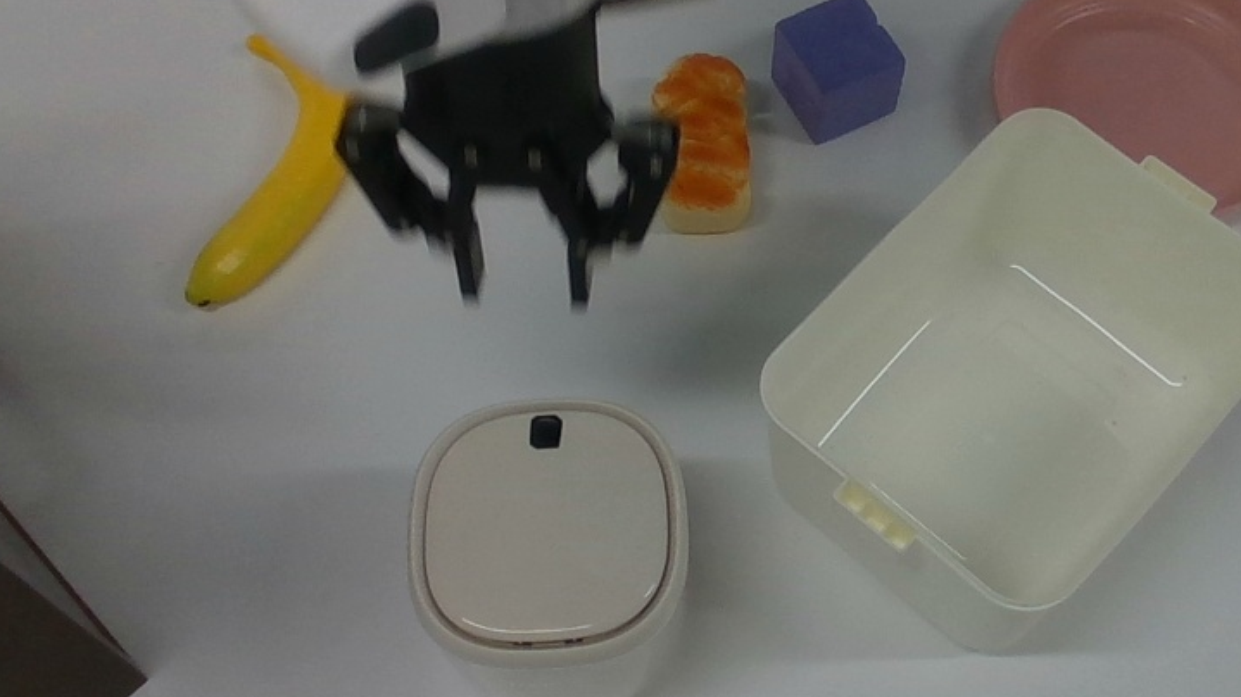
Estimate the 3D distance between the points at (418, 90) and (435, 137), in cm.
4.2
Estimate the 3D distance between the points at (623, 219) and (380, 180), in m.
0.101
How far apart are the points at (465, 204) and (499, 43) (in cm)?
10.1
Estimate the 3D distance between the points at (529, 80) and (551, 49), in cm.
1.4
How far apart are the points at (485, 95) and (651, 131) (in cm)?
8.6
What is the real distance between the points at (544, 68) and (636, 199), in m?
0.090
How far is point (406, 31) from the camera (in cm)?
50.6
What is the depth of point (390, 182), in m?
0.633
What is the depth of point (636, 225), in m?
0.645
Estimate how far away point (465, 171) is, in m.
0.615
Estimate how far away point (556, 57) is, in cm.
55.8
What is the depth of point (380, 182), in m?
0.633
